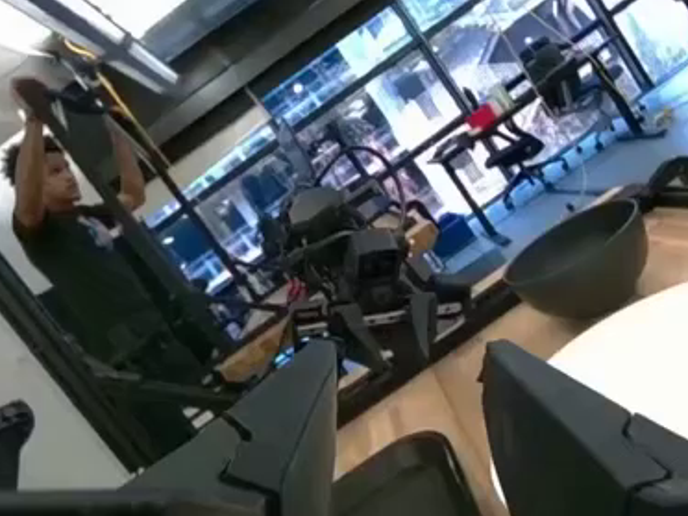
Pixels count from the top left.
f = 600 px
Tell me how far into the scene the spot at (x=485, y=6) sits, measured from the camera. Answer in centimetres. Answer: 390
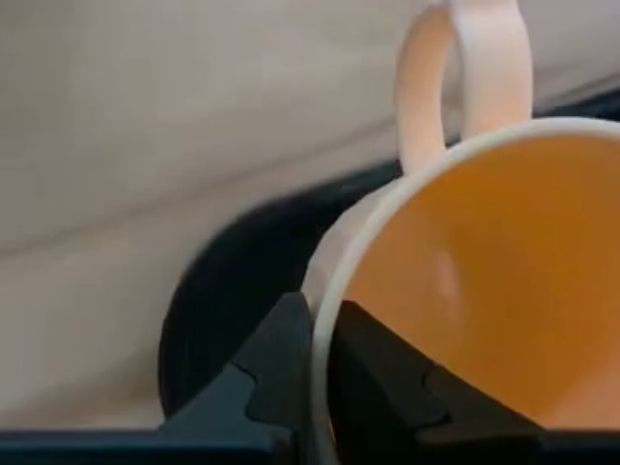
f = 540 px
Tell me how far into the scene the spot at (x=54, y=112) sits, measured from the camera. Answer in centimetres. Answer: 21
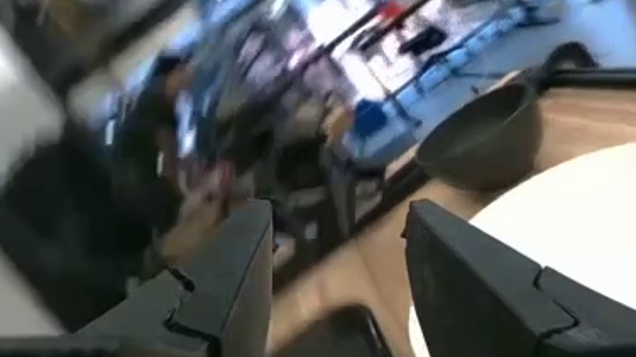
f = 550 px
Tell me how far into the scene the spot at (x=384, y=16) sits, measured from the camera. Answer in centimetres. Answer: 383
